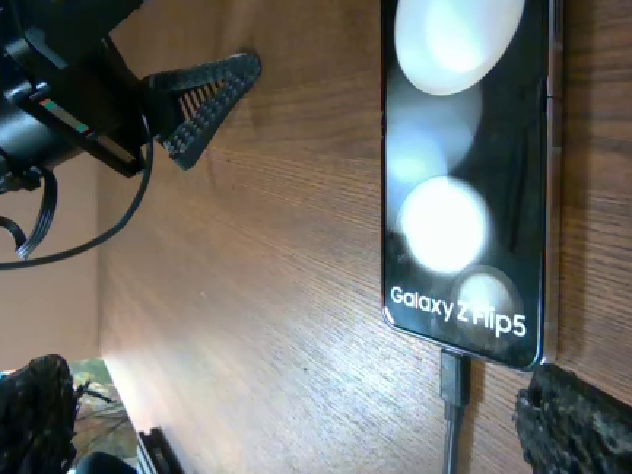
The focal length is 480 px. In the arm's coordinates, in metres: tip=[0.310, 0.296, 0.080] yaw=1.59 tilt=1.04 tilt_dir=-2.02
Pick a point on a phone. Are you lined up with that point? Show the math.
Phone: pixel (472, 139)
Going straight down, the gripper lands at: (537, 324)
Error right in the picture ≈ -0.025 m
Error up in the picture ≈ 0.057 m
Picture right, in the arm's axes = (cos(yaw), sin(yaw)) = (cos(1.59), sin(1.59)) = (-0.019, 1.000)
Picture up, in the arm's axes = (-sin(yaw), cos(yaw)) = (-1.000, -0.019)
Move = error right × picture right + error up × picture up = -0.025 × (-0.019, 1.000) + 0.057 × (-1.000, -0.019) = (-0.057, -0.026) m
Target = tip + move = (0.310, 0.296) + (-0.057, -0.026) = (0.253, 0.270) m
Distance to move = √((-0.057)² + (-0.026)²) = 0.063 m
Lined up (within 0.02 m)? 0.063 ≥ 0.02, so no
